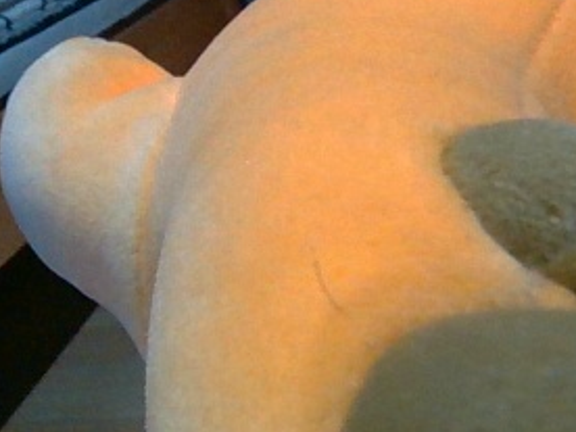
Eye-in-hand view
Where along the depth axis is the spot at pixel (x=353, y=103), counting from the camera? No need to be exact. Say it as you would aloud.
Eight centimetres
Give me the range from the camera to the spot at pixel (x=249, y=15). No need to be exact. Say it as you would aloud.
Twelve centimetres
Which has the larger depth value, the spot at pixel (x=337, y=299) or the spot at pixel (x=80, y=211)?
The spot at pixel (x=80, y=211)
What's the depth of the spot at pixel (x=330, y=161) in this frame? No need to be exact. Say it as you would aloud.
Seven centimetres
